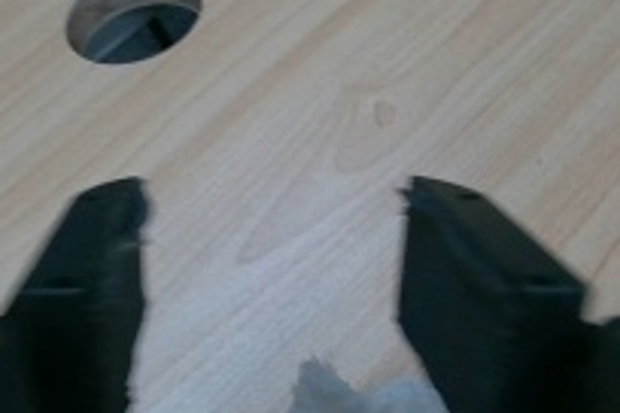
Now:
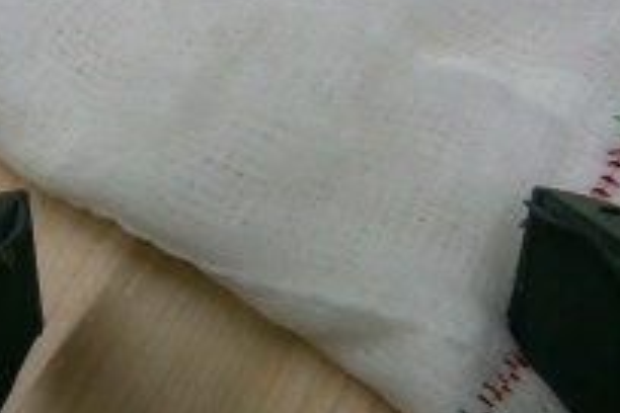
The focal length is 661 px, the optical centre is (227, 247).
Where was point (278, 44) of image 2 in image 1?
out of view
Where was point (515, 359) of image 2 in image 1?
moved
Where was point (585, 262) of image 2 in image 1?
on the gripper
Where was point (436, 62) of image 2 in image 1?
out of view
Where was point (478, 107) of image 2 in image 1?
out of view
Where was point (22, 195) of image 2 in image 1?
on the gripper
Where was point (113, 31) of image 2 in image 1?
out of view
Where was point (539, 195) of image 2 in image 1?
on the gripper
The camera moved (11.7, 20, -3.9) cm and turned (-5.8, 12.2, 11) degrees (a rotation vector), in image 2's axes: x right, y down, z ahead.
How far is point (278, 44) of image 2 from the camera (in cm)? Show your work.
Same point in image 1: out of view, so can't triangulate
Estimated depth ≈ 10.0 cm
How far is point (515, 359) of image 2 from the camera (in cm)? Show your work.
Same point in image 1: it moved, so can't triangulate
Estimated depth ≈ 8.7 cm
